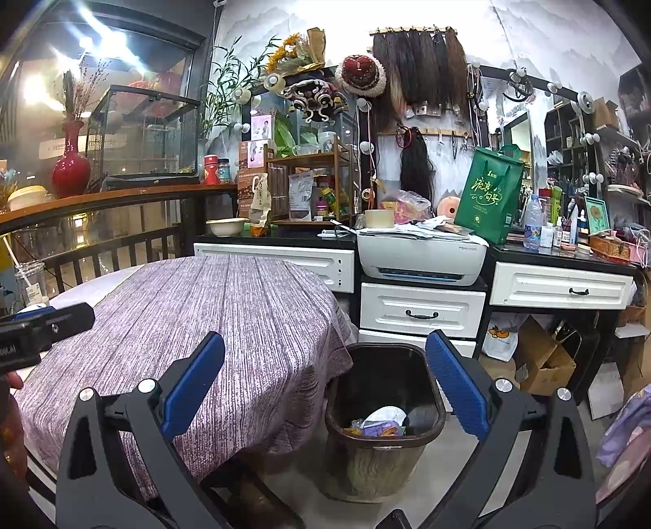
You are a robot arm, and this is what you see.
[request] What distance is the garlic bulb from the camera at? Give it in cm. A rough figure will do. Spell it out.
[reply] Not visible
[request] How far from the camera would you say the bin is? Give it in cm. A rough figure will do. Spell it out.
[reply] Fifty-seven centimetres
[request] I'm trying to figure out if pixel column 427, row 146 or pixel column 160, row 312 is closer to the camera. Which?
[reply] Pixel column 160, row 312
